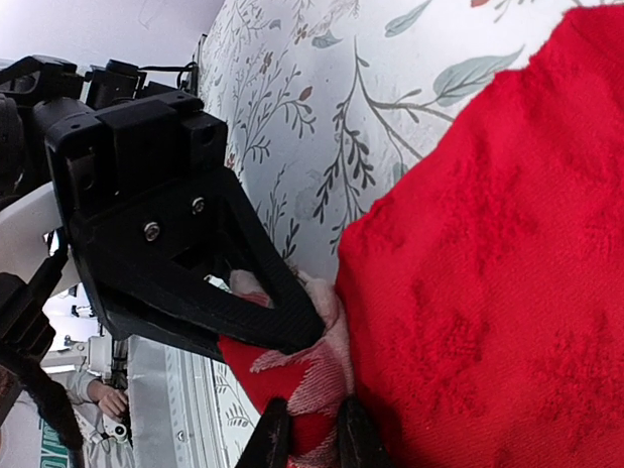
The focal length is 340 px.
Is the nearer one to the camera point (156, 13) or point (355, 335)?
point (355, 335)

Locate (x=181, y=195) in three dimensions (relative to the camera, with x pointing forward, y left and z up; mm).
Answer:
(117, 47, 14)

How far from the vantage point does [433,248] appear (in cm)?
7.8

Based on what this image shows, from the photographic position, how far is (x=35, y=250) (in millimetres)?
101

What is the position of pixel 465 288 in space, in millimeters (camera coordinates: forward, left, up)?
(70, -34, -12)

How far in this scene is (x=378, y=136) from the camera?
0.12m

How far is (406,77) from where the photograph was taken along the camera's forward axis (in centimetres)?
10.8

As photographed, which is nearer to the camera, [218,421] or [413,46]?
[413,46]

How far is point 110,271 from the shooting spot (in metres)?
0.10

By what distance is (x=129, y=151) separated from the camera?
0.10 meters

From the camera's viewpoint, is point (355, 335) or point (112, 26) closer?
point (355, 335)

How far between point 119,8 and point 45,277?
598 millimetres

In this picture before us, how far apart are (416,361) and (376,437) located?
20mm

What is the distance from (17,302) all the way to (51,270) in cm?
2.5

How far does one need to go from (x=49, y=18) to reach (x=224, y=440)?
69.8cm

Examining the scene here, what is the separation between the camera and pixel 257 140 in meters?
0.20

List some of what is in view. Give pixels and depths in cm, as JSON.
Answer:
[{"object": "socks", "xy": [491, 248], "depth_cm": 6.7}]

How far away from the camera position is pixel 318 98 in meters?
0.15
